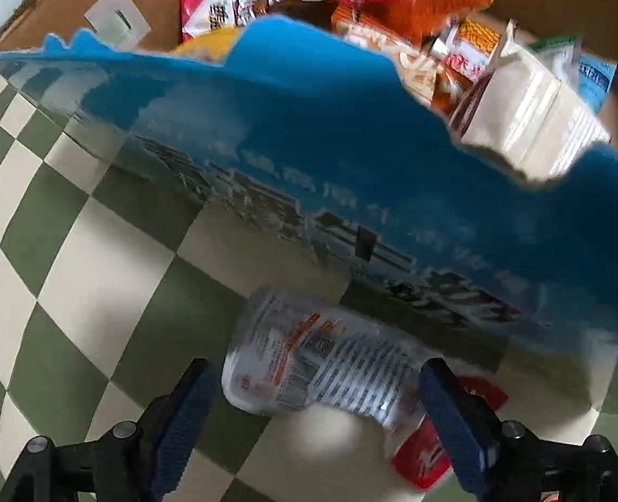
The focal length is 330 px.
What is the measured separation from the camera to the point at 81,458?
6.3cm

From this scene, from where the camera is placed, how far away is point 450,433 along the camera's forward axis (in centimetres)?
8.8

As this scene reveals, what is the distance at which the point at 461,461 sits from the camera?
0.075 metres

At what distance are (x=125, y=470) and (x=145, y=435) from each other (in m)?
0.016

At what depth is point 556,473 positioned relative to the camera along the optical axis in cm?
5.6

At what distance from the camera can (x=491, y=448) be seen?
0.066m

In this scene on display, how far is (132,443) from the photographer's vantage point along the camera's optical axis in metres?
0.069

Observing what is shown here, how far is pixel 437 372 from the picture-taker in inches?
4.32

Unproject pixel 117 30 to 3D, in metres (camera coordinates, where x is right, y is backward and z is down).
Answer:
(-0.124, -0.155, -0.147)

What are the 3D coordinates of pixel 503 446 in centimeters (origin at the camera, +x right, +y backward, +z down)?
(5.3, -6.7, 5.1)

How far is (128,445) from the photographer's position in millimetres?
67

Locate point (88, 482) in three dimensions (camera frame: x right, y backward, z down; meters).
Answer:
(-0.061, -0.059, 0.061)

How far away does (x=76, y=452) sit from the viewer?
0.211 ft
